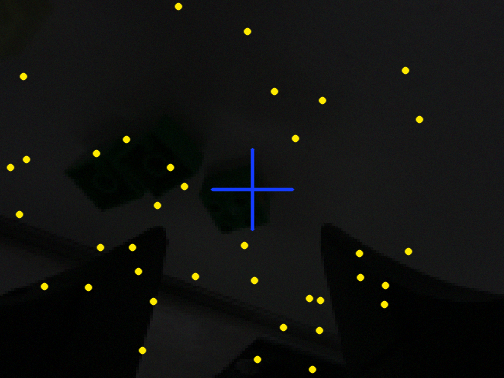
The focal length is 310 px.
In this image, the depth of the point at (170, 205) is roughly 0.21 m.
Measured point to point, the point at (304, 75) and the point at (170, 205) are 0.12 m apart.
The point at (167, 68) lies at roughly 0.15 m from the camera.
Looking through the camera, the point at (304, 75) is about 0.15 m away.
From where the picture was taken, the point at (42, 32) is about 0.15 m away.
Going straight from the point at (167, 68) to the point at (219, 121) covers 0.04 m.
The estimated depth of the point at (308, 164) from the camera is 0.18 m.
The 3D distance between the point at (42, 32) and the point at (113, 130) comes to 0.05 m.
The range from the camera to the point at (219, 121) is 0.17 m.
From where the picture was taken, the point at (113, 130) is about 0.17 m away.
